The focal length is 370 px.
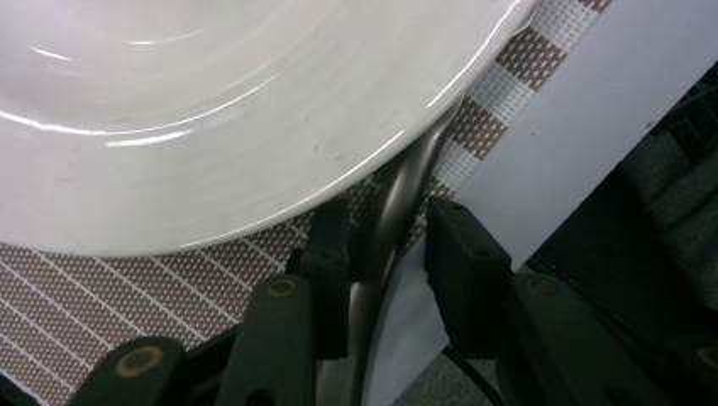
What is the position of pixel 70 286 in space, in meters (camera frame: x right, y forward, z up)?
(-0.099, 0.125, -0.029)

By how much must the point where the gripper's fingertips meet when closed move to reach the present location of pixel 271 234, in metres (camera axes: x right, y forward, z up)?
(-0.037, 0.000, -0.002)

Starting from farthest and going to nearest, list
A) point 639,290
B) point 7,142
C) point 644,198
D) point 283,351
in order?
point 639,290 > point 644,198 > point 7,142 > point 283,351

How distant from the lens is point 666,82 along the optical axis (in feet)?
0.31

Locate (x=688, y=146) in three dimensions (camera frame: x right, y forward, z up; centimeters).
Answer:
(16.6, 18.4, 2.9)

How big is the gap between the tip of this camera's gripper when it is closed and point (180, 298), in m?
0.07

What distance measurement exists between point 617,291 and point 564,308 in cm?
20.8

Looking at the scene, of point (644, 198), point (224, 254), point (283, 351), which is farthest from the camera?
point (644, 198)

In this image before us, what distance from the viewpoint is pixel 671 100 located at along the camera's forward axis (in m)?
0.10

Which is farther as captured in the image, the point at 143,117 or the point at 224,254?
the point at 224,254

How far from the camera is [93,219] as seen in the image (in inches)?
3.25

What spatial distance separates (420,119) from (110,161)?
7.1 cm

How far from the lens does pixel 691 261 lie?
0.20 m

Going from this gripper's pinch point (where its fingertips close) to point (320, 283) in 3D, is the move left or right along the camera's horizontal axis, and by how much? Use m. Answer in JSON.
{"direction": "left", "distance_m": 0.017}

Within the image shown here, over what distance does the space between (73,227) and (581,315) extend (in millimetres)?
105

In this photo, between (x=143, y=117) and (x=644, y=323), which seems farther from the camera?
(x=644, y=323)

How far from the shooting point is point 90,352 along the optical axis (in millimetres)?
129

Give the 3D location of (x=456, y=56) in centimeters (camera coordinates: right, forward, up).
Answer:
(1.8, 6.7, 2.7)

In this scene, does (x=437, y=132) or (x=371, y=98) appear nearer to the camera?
(x=371, y=98)

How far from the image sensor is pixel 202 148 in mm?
81

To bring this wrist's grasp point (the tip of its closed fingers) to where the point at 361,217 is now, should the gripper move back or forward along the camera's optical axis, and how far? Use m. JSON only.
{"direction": "back", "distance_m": 0.019}

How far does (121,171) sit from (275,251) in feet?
0.16

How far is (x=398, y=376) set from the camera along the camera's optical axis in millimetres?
119

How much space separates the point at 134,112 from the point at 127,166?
1.5 centimetres

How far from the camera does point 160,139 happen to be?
0.274ft

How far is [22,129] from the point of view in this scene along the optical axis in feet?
0.28
